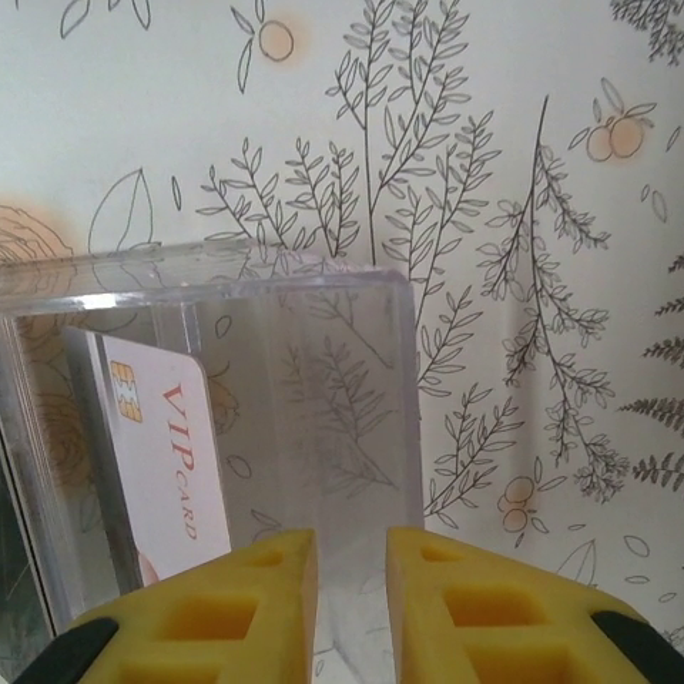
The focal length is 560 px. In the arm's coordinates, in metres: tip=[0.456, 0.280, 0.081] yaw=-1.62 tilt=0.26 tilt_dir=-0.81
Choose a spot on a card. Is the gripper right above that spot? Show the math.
Card: pixel (144, 395)
Going straight down, the gripper lands at: (307, 416)
Gap right in the image: about -0.034 m
Gap up in the image: about 0.023 m
Image right, in the arm's axes = (cos(yaw), sin(yaw)) = (cos(-1.62), sin(-1.62)) = (-0.049, -0.999)
Image up, in the arm's axes = (-sin(yaw), cos(yaw)) = (0.999, -0.049)
Move = gap right * image right + gap up * image up = -0.034 * (-0.049, -0.999) + 0.023 * (0.999, -0.049) = (0.025, 0.033) m
New position = tip + move = (0.456, 0.280) + (0.025, 0.033) = (0.481, 0.313) m
Length of the move = sqrt(0.025^2 + 0.033^2) = 0.041 m
Lined up (within 0.02 m)? 0.041 >= 0.02, so no
